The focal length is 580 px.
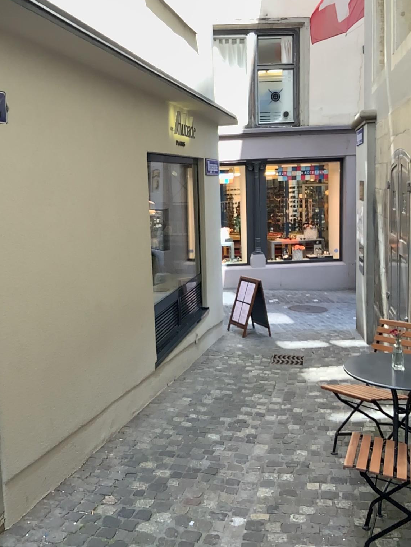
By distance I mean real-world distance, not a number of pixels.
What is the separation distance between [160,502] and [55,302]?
126cm

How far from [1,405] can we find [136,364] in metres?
2.04

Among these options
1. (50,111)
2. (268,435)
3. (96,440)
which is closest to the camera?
(50,111)

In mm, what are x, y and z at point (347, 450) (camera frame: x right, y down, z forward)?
(671, 843, 2780)

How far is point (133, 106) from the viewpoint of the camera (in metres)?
4.67

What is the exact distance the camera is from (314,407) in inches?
192

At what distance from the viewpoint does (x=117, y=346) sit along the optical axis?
435cm

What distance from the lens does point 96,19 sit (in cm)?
388

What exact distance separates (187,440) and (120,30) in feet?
10.1

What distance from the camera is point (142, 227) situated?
15.5 ft

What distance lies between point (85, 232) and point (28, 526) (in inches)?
67.7

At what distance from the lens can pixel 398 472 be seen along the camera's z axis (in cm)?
259

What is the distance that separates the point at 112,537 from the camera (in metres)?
2.85

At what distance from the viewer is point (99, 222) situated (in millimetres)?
3905

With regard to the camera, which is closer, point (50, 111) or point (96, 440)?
point (50, 111)

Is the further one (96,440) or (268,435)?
(268,435)

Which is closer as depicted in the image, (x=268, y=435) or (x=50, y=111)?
(x=50, y=111)

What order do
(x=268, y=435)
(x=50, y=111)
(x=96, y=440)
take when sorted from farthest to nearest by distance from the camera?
(x=268, y=435), (x=96, y=440), (x=50, y=111)

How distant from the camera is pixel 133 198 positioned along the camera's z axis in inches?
181

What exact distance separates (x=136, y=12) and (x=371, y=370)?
3382 mm

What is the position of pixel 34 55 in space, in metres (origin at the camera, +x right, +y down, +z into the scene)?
(-0.92, -1.17, 3.06)

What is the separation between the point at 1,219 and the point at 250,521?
198cm

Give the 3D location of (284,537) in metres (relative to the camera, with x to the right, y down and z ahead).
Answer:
(0.39, 1.28, 2.86)
